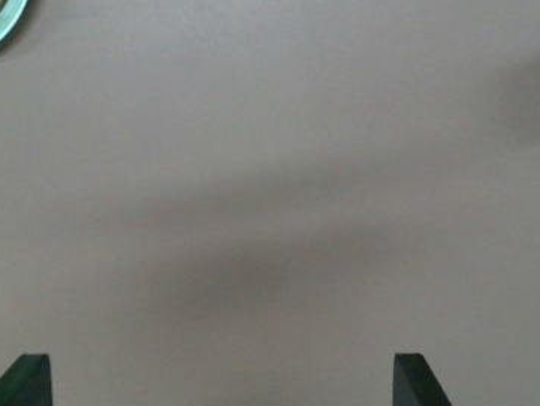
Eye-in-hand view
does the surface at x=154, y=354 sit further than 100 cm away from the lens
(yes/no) no
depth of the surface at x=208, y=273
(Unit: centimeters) 59.1
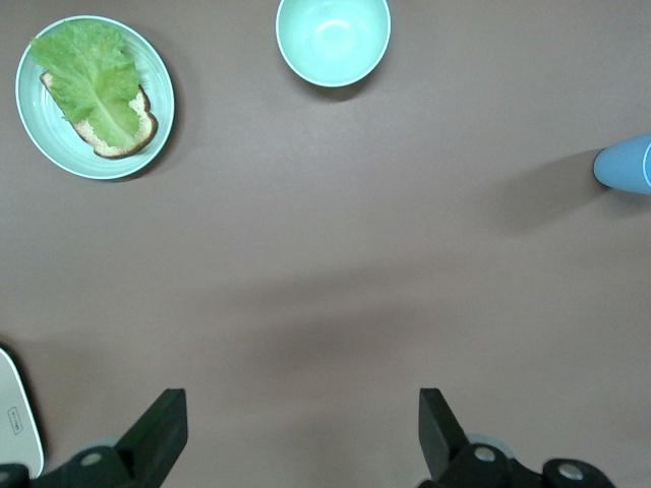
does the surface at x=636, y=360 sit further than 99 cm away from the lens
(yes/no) no
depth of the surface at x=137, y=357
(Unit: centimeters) 58.1
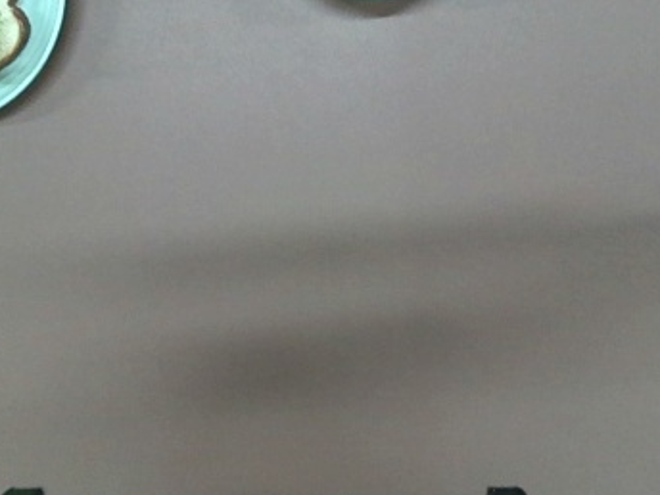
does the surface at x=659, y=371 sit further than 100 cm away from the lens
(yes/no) no
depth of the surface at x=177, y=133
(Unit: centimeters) 53.6
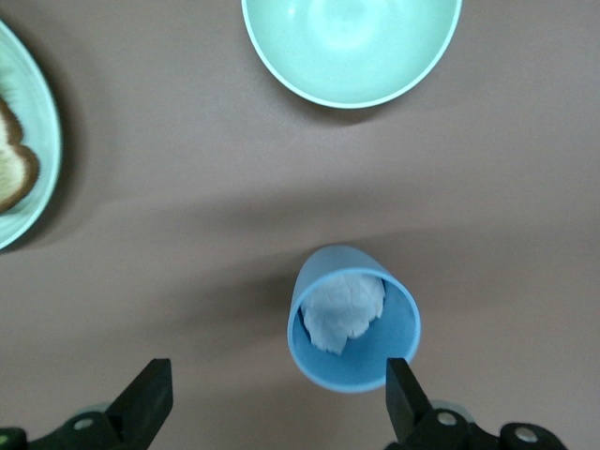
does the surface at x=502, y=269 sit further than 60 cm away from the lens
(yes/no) no
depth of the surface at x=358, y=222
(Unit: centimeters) 30.4
